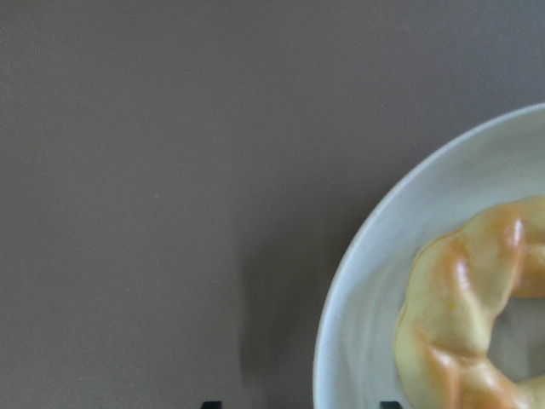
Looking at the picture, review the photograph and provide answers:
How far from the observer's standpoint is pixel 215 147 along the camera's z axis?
166 mm

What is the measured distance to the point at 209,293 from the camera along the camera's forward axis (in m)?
0.168

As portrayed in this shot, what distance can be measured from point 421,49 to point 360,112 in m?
0.037

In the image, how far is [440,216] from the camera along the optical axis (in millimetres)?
161

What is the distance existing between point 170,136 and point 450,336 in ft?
0.431

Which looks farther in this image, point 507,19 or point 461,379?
point 507,19

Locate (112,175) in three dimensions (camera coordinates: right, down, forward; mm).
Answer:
(-67, -13, 165)

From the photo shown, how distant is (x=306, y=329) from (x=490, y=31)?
0.487ft

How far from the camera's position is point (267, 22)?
16.4 cm

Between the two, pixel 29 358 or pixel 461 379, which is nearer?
pixel 461 379

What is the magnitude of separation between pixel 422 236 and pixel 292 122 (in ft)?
0.233

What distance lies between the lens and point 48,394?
168 millimetres

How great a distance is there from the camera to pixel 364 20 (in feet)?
0.541

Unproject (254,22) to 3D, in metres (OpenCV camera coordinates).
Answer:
(-0.008, -0.076, 0.164)

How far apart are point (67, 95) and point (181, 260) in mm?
83

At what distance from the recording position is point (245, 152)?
0.166 meters

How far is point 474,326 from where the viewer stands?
138 mm

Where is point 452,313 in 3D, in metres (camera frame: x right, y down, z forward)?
(0.063, 0.037, 0.139)

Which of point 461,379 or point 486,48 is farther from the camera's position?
point 486,48

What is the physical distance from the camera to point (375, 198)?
0.168m

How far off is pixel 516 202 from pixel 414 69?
6.7 cm
